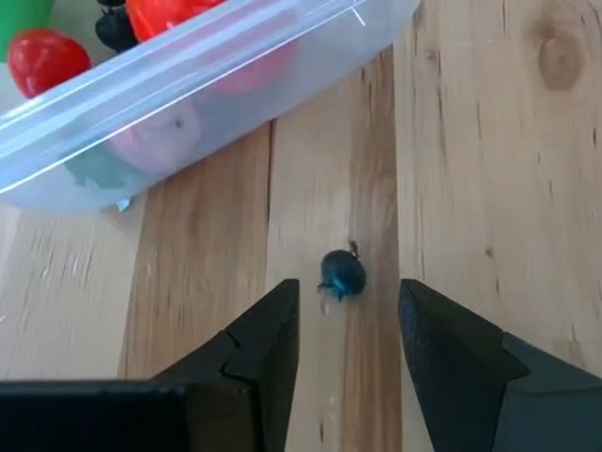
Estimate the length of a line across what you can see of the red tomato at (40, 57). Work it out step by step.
Physical size: about 2.3 cm
Edge pixels: (11, 73), (74, 41)
Apparent size = sqrt((74 - 11)^2 + (73 - 41)^2) = 71 px
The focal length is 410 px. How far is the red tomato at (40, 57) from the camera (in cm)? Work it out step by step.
Distance = focal length * physical size / apparent size = 410 * 2.3 / 71 = 13.3 cm
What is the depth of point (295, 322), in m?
0.089
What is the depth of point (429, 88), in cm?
15.4
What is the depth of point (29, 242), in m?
0.139
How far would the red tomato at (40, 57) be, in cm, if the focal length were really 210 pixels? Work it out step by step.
Distance = focal length * physical size / apparent size = 210 * 2.3 / 71 = 6.8 cm
